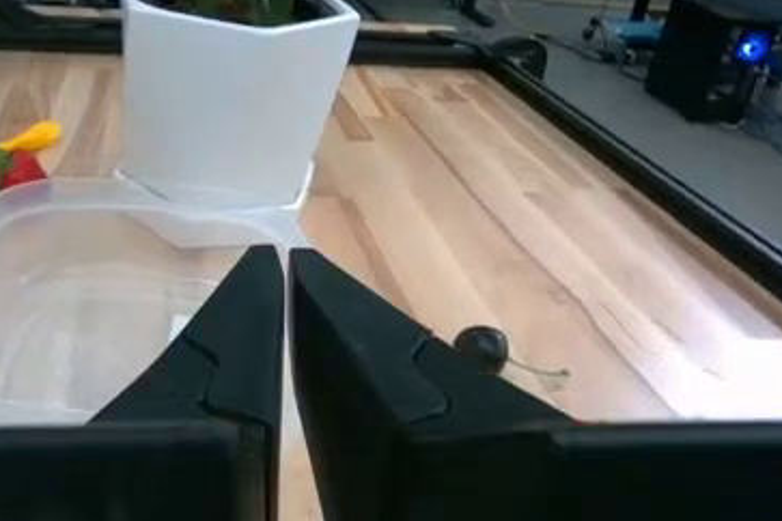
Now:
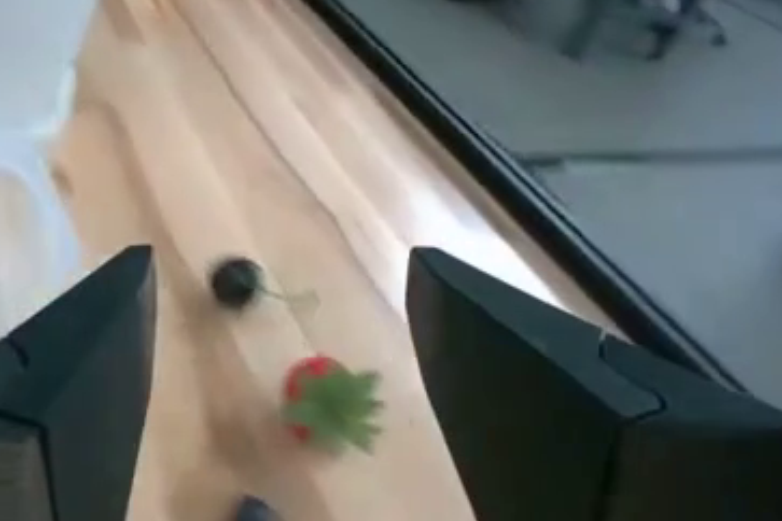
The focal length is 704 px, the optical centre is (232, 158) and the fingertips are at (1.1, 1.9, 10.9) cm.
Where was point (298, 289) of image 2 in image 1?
[550, 367]
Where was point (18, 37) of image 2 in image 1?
[273, 117]
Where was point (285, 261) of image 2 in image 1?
[535, 342]
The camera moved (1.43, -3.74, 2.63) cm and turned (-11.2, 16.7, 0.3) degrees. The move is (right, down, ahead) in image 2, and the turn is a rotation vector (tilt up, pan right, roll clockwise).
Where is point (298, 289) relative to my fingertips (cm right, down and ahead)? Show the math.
Match in image 1: (550, 367)
Lens distortion: small
Without the rotation = (550, 367) rotated by (11.2, -16.7, -0.3) degrees = (320, 211)
Disparity in y = 211 - 289 = -78 px
Pixels from centre = 211 - 158 = 53 px
Depth = (focal length * move down - pixels from centre * move ahead) / disparity = (704 * (-3.74) - 53 * 2.63) / (-78) = (-2632.96 - 139.39) / (-78) = -2772.35 / (-78) = 35.5 cm
Right of the camera = (x - centre x) * depth / focal length = (298 - 232) * 35.5 / 704 = 3.3 cm
Down from the camera = (y - centre y) * depth / focal length = (289 - 158) * 35.5 / 704 = 6.6 cm
From the fingertips = (right, down, depth) - fingertips = (3.3, 6.6, 35.5) - (1.1, 1.9, 10.9) = (2.2, 4.7, 24.6) cm
Between the fingers? no
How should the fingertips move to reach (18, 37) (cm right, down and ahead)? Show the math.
Match in image 1: (273, 117)
Lens distortion: small
Without the rotation = (273, 117) rotated by (11.2, -16.7, -0.3) degrees = (61, -28)
Disparity in y = -28 - 37 = -65 px
Pixels from centre = -28 - 158 = -186 px
Depth = (focal length * move down - pixels from centre * move ahead) / disparity = (704 * (-3.74) - (-186) * 2.63) / (-65) = (-2632.96 - (-489.18)) / (-65) = -2143.78 / (-65) = 33.0 cm
Right of the camera = (x - centre x) * depth / focal length = (18 - 232) * 33.0 / 704 = -10.0 cm
Down from the camera = (y - centre y) * depth / focal length = (37 - 158) * 33.0 / 704 = -5.7 cm
From the fingertips = (right, down, depth) - fingertips = (-10.0, -5.7, 33.0) - (1.1, 1.9, 10.9) = (-11.1, -7.6, 22.1) cm
Between the fingers? no
